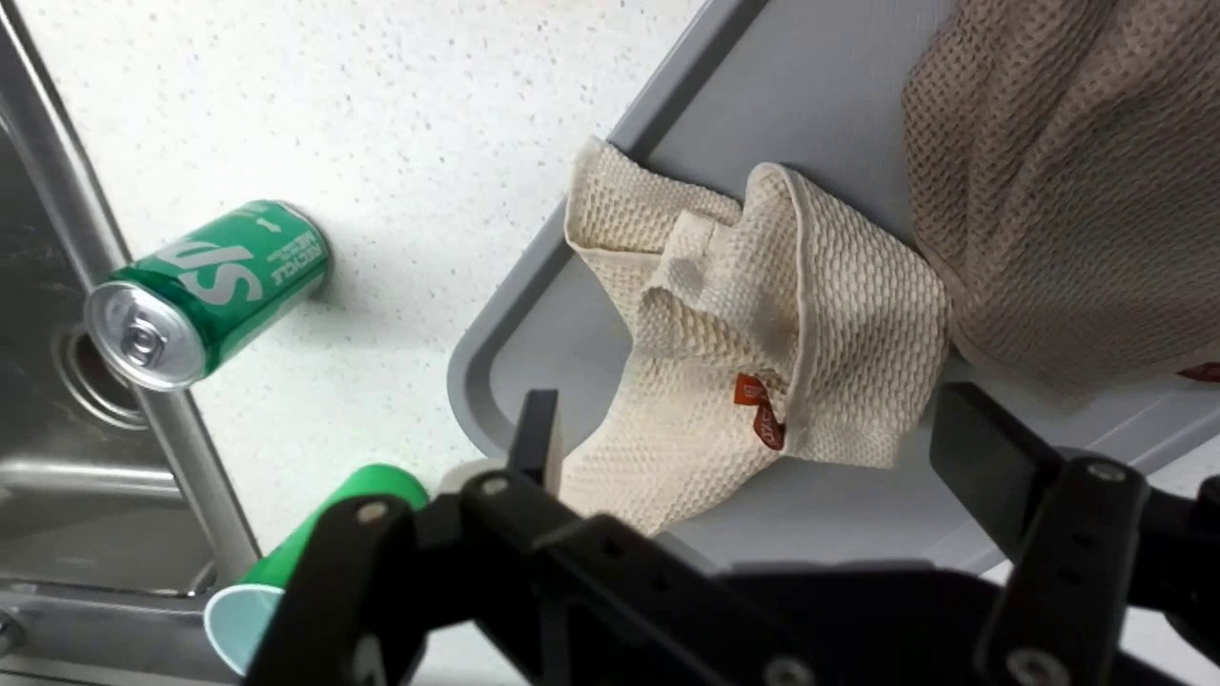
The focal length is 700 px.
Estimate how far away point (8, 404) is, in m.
0.688
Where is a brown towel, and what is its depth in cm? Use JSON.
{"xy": [1077, 191], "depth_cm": 23.7}
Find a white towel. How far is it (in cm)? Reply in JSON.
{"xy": [858, 314], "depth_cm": 28.8}
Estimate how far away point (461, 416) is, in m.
0.398
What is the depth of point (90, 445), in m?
0.687
